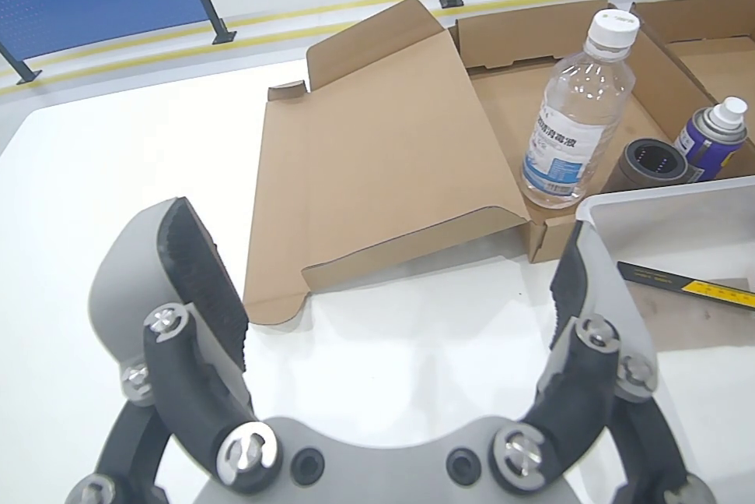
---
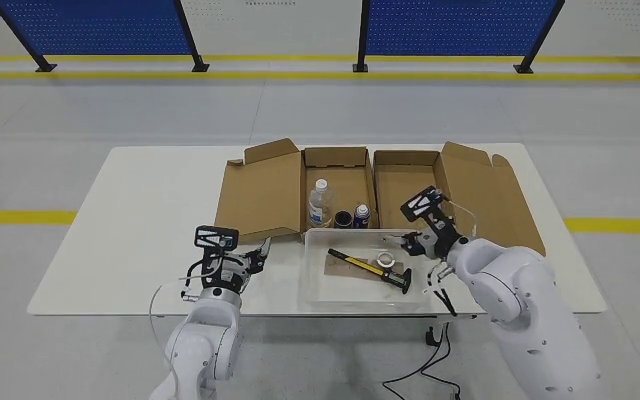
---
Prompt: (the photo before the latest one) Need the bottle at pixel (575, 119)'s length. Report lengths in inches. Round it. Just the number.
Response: 7

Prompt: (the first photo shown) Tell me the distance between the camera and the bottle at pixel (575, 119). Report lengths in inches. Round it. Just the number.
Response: 11

